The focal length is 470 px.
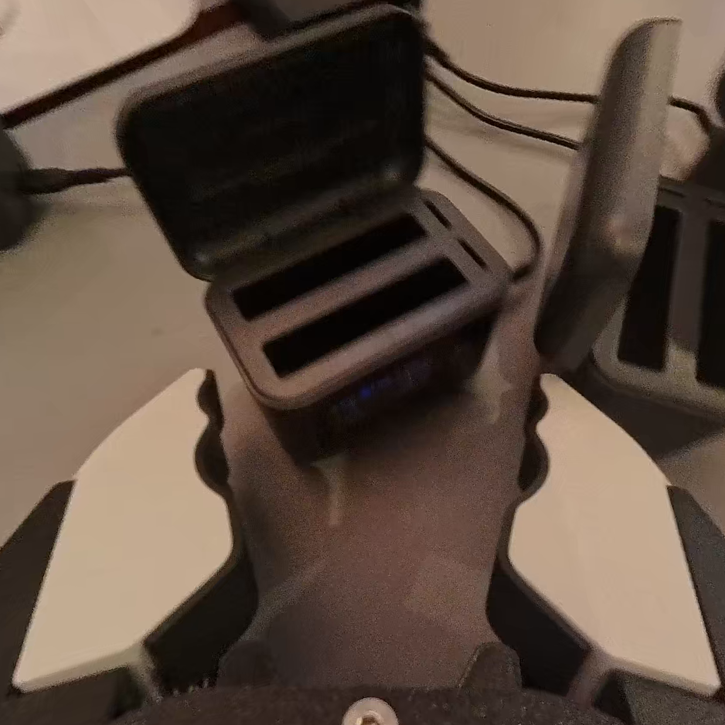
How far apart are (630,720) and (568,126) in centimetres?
24.0

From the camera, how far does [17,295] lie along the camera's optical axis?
0.187 m

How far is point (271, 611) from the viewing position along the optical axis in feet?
0.447

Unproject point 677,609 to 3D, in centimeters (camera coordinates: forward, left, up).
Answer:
(6.1, -4.4, -3.5)

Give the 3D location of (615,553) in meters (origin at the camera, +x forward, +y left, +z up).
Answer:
(0.070, -0.040, -0.030)

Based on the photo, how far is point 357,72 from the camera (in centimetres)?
11.1

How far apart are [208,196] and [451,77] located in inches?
6.93

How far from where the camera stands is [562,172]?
213mm

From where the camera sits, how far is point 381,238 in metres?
0.134

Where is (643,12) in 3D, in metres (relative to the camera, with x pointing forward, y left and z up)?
(0.262, -0.150, 0.183)

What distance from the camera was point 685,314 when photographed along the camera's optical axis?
12.0 cm

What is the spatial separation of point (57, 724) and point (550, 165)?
23.8 centimetres

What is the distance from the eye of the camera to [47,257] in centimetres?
19.5

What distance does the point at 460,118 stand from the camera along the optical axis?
0.229 m

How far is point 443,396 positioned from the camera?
166 millimetres
